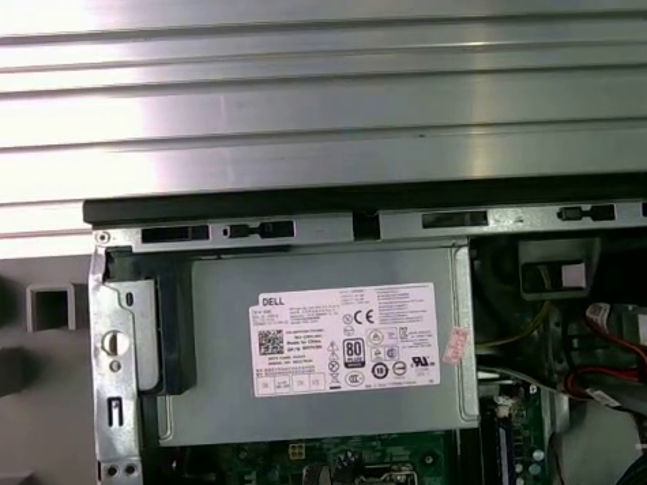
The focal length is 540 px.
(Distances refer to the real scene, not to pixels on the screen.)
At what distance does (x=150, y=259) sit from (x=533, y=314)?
0.277 metres

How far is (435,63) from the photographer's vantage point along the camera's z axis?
1.322 feet

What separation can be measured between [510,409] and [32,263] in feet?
1.118

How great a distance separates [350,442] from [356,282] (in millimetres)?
178

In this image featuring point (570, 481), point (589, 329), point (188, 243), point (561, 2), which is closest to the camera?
point (188, 243)

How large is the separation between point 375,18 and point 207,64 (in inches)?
4.96

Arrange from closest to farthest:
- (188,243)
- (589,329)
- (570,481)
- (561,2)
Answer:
(188,243), (589,329), (570,481), (561,2)

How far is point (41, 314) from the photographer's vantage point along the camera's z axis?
331 millimetres

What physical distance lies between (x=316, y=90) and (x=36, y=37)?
20.4 cm

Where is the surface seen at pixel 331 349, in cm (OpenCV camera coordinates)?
(0.3, 4.4, 22.1)

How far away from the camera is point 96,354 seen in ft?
0.661

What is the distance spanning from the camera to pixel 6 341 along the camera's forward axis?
0.356m

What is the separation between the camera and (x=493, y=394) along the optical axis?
361mm

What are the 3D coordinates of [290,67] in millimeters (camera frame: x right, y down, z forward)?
(-24, -125, 394)

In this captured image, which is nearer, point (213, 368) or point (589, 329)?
point (213, 368)

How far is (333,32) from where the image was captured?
399 mm

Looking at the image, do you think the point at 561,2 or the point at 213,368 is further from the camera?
the point at 561,2

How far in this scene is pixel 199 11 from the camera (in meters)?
0.391

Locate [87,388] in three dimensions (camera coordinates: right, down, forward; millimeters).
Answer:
(-163, 101, 358)

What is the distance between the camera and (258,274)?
0.727 ft

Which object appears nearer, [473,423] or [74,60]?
[473,423]

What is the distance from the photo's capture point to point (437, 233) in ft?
0.721

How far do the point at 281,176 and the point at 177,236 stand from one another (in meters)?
0.182
